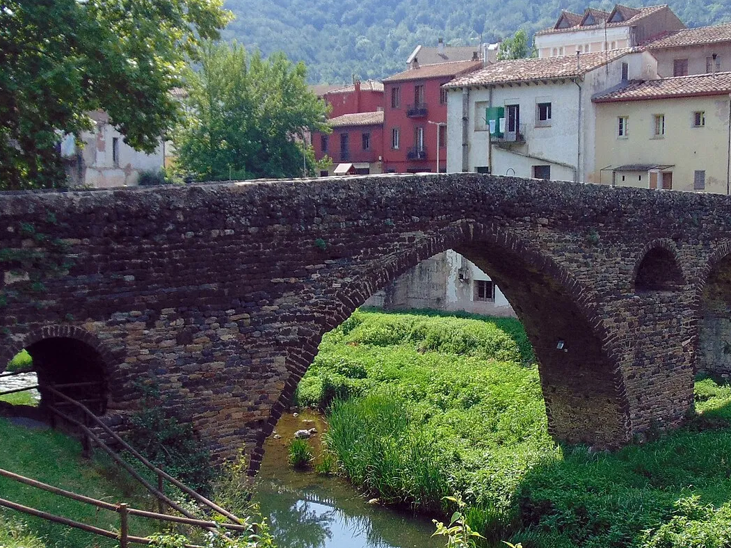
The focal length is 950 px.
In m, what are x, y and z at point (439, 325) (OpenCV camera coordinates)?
(2.07, 1.45, 26.45)

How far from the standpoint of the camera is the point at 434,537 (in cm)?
1552

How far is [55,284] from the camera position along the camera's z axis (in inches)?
391

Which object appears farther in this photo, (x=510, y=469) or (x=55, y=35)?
(x=510, y=469)

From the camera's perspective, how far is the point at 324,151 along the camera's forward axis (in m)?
47.5

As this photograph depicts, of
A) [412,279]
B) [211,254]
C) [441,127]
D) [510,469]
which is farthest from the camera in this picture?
[441,127]

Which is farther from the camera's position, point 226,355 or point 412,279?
point 412,279

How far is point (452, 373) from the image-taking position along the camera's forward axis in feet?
74.4

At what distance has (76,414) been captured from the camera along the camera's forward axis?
34.5 ft

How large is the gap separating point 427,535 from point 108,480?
7512 mm

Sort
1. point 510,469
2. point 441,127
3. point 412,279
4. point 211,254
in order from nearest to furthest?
point 211,254 → point 510,469 → point 412,279 → point 441,127

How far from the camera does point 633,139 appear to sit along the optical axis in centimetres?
3023

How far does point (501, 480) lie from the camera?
15596mm

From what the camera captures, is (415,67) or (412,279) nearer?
(412,279)

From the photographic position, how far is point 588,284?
625 inches

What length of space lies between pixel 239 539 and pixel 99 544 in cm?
181

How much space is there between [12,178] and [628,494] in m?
10.4

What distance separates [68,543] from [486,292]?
21.6m

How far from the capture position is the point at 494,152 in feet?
105

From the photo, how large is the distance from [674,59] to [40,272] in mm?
30705

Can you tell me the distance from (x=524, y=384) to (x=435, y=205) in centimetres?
904

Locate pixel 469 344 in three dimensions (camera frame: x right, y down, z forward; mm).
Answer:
(2773, 1873, 25055)

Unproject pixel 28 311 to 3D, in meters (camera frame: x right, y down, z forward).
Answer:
(-3.38, 0.39, 9.83)
